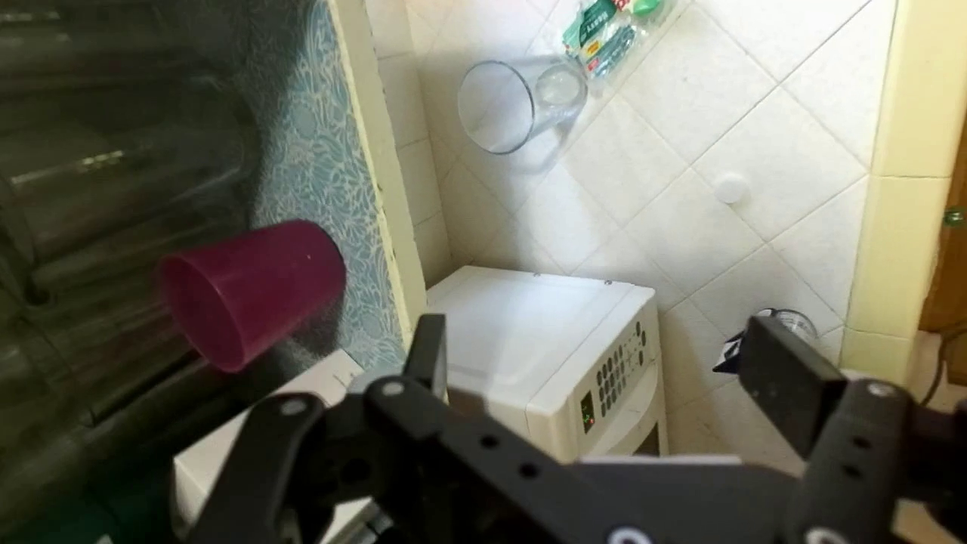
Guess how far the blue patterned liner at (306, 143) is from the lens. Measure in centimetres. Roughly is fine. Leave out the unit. 33
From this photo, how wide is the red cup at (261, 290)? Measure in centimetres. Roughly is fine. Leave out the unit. 7
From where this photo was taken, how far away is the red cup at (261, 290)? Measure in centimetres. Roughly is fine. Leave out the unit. 30
